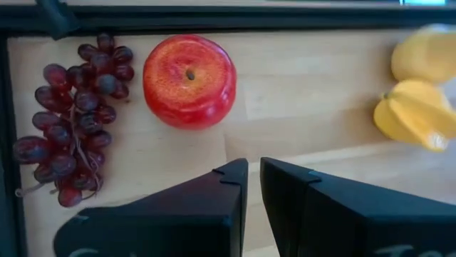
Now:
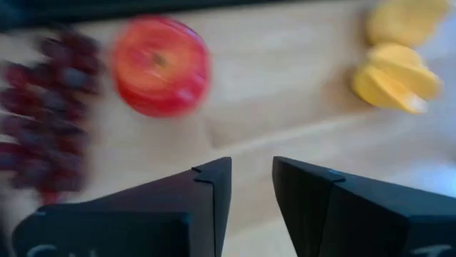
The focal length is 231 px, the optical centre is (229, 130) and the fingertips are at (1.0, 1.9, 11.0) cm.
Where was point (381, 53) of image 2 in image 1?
[404, 89]
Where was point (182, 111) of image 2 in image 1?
[205, 124]
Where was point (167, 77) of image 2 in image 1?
[195, 91]
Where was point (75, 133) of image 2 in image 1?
[102, 136]
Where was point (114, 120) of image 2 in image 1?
[139, 127]
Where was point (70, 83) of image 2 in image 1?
[104, 88]
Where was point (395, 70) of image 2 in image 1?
[417, 106]
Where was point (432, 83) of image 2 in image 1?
[454, 123]
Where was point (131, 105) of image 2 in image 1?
[157, 114]
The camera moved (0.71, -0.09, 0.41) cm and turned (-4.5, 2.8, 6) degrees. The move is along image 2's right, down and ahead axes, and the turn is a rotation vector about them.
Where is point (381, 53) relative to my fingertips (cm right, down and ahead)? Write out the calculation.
Same point in image 1: (404, 89)
Lens distortion: small
Corrected for the turn = (404, 89) rotated by (4.5, -2.8, -6) degrees = (384, 54)
Parallax in x = 384 - 381 = 3 px, too small to triangulate
Depth ≈ 25.9 cm
Right of the camera ≈ 17.2 cm
Down from the camera ≈ -8.7 cm
Offset = (right, down, depth) - fingertips = (17.2, -8.7, 25.9) - (1.0, 1.9, 11.0) = (16.2, -10.6, 14.9) cm
Between the fingers? no
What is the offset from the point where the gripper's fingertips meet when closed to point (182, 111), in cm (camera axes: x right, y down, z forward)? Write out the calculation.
Same point in image 1: (205, 124)
Lens distortion: small
Corrected for the turn = (205, 124) rotated by (4.5, -2.8, -6) degrees = (192, 109)
Parallax in x = 192 - 182 = 10 px
Pixels from centre = 192 - 229 = -37 px
Depth = (focal length * move right - pixels from centre * move ahead) / parallax = (231 * 0.71 - (-37) * 0.41) / 10 = (164.01 - (-15.17)) / 10 = 179.18 / 10 = 17.9 cm
Right of the camera = (x - centre x) * depth / focal length = (182 - 229) * 17.9 / 231 = -3.6 cm
Down from the camera = (y - centre y) * depth / focal length = (111 - 130) * 17.9 / 231 = -1.5 cm
Offset = (right, down, depth) - fingertips = (-3.6, -1.5, 17.9) - (1.0, 1.9, 11.0) = (-4.6, -3.4, 6.9) cm
Between the fingers? no
